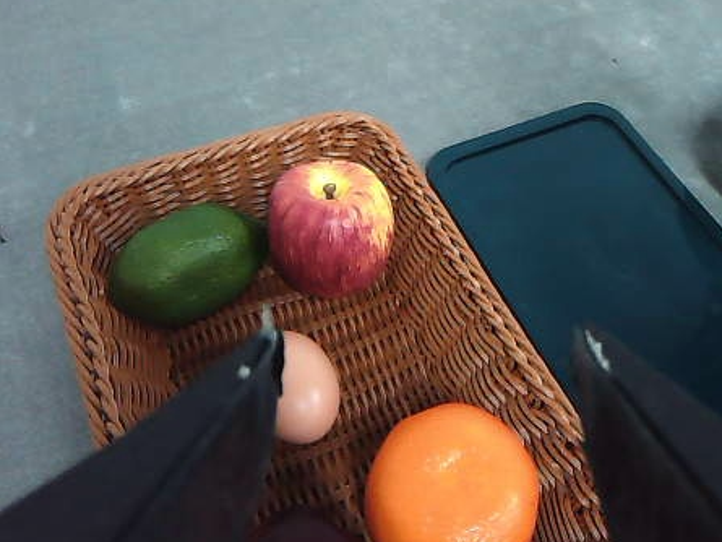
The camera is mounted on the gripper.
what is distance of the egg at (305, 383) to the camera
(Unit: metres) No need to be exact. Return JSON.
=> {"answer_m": 0.36}
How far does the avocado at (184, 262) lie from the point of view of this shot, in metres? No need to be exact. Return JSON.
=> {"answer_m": 0.38}
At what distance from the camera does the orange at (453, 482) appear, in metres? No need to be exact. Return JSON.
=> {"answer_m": 0.32}
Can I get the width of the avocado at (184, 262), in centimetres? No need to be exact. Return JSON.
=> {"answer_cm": 6}
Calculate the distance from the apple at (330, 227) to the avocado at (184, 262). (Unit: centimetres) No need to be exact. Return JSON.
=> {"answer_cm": 8}
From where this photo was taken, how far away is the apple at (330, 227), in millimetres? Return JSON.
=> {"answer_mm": 385}
